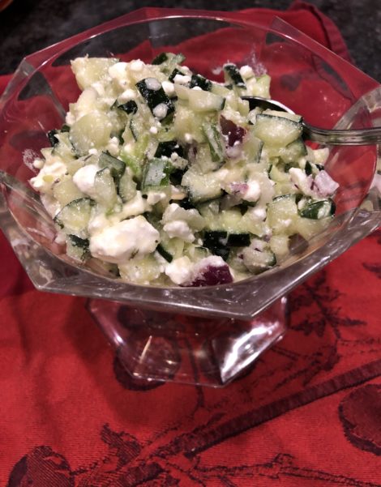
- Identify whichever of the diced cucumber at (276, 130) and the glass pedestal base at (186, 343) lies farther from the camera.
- the glass pedestal base
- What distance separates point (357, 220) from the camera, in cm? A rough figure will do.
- 22cm
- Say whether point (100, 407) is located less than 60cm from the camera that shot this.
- yes
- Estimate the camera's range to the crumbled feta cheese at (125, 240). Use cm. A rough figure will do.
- 21cm
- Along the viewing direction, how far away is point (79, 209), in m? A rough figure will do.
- 0.22m
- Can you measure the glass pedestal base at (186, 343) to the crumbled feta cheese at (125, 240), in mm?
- 82mm
